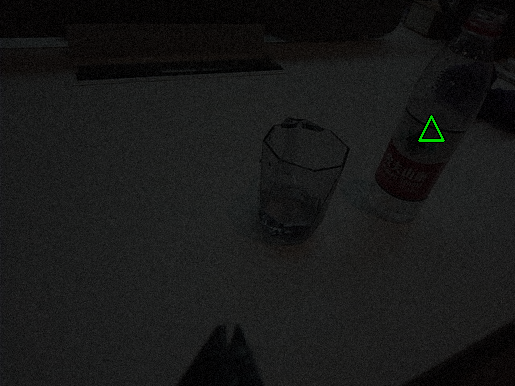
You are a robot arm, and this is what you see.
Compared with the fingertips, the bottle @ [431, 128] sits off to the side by 16.7 cm to the right.
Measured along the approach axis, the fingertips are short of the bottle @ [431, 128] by 27.5 cm.
